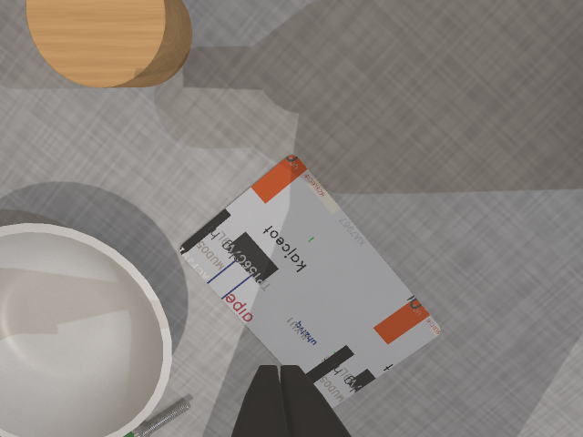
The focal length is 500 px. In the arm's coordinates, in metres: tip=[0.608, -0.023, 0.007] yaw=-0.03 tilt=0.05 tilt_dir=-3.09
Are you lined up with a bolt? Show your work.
Bolt: at (161, 421)
Where the gripper would land: (275, 286)
Gap right in the picture ≈ -0.043 m
Gap up in the picture ≈ -0.056 m
Picture right, in the arm's axes = (cos(yaw), sin(yaw)) = (cos(-0.03), sin(-0.03)) = (1.000, -0.030)
Picture up, in the arm's axes = (-sin(yaw), cos(yaw)) = (0.030, 1.000)
Move = gap right · picture right + gap up · picture up = -0.043 · (1.000, -0.030) + (-0.056) · (0.030, 1.000) = (-0.045, -0.055) m
New position = tip + move = (0.608, -0.023) + (-0.045, -0.055) = (0.563, -0.078) m
Distance to move = √((-0.045)² + (-0.055)²) = 0.071 m
Lined up (within 0.02 m)? 0.071 ≥ 0.02, so no
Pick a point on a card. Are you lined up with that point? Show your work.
Card: at (309, 282)
Where the gripper would land: (275, 286)
Gap right in the picture ≈ 0.012 m
Gap up in the picture ≈ 0.001 m
Picture right, in the arm's axes = (cos(yaw), sin(yaw)) = (cos(-0.03), sin(-0.03)) = (1.000, -0.030)
Picture up, in the arm's axes = (-sin(yaw), cos(yaw)) = (0.030, 1.000)
Move = gap right · picture right + gap up · picture up = 0.012 · (1.000, -0.030) + 0.001 · (0.030, 1.000) = (0.012, 0.001) m
New position = tip + move = (0.608, -0.023) + (0.012, 0.001) = (0.620, -0.022) m
Distance to move = √(0.012² + 0.001²) = 0.012 m
Lined up (within 0.02 m)? 0.012 < 0.02, so yes
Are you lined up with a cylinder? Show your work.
Cylinder: at (111, 39)
Where the gripper would land: (275, 286)
Gap right in the picture ≈ -0.041 m
Gap up in the picture ≈ 0.081 m
Picture right, in the arm's axes = (cos(yaw), sin(yaw)) = (cos(-0.03), sin(-0.03)) = (1.000, -0.030)
Picture up, in the arm's axes = (-sin(yaw), cos(yaw)) = (0.030, 1.000)
Move = gap right · picture right + gap up · picture up = -0.041 · (1.000, -0.030) + 0.081 · (0.030, 1.000) = (-0.039, 0.082) m
New position = tip + move = (0.608, -0.023) + (-0.039, 0.082) = (0.569, 0.059) m
Distance to move = √((-0.039)² + 0.082²) = 0.091 m
Lined up (within 0.02 m)? 0.091 ≥ 0.02, so no
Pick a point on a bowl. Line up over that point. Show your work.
Bowl: at (47, 334)
Where the gripper would land: (275, 286)
Gap right in the picture ≈ -0.084 m
Gap up in the picture ≈ -0.021 m
Picture right, in the arm's axes = (cos(yaw), sin(yaw)) = (cos(-0.03), sin(-0.03)) = (1.000, -0.030)
Picture up, in the arm's axes = (-sin(yaw), cos(yaw)) = (0.030, 1.000)
Move = gap right · picture right + gap up · picture up = -0.084 · (1.000, -0.030) + (-0.021) · (0.030, 1.000) = (-0.085, -0.018) m
New position = tip + move = (0.608, -0.023) + (-0.085, -0.018) = (0.523, -0.041) m
Distance to move = √((-0.085)² + (-0.018)²) = 0.087 m
Already lined up (within 0.02 m)? 0.087 ≥ 0.02, so no
